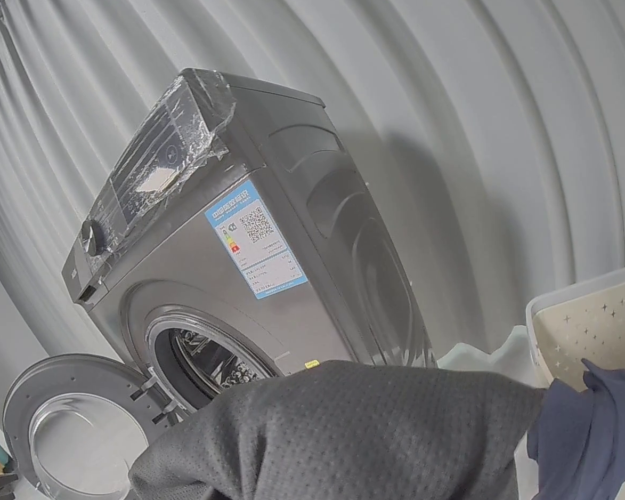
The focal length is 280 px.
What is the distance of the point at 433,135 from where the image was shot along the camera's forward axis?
625 mm

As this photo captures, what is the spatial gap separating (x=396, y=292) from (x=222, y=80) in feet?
1.36

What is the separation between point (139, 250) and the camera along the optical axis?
1.082ft

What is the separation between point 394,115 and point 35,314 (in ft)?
12.12

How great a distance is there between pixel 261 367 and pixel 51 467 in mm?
630

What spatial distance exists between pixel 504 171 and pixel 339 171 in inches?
19.12

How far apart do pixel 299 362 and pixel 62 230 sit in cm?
171.9

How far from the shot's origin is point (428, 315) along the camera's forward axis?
2.607 ft

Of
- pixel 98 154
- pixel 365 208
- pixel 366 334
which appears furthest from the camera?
pixel 98 154

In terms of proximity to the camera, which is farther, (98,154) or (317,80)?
(98,154)

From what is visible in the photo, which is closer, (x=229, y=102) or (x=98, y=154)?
(x=229, y=102)

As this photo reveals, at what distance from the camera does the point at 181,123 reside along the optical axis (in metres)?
0.24

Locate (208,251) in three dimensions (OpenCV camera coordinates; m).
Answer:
(-0.114, -0.001, 0.292)

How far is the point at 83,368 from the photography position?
0.41m

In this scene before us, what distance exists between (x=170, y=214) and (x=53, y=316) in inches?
109.58

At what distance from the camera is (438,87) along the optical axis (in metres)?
0.64

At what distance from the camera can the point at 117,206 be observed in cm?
31.1

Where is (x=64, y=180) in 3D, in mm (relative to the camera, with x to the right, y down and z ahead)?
(-1209, -416, 1055)

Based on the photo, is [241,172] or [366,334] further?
[366,334]

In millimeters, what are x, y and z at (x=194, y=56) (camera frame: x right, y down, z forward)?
(-312, -580, 693)

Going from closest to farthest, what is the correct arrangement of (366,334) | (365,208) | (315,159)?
1. (366,334)
2. (315,159)
3. (365,208)

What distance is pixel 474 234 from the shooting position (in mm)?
673

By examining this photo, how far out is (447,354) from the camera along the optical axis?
2.755 ft
